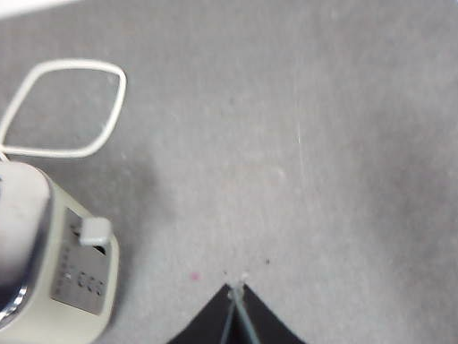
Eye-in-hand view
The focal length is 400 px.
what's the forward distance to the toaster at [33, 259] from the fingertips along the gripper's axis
~17.3 centimetres
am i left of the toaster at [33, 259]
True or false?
false
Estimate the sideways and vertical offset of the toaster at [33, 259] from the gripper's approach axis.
16.6 centimetres to the left; 7.8 centimetres down
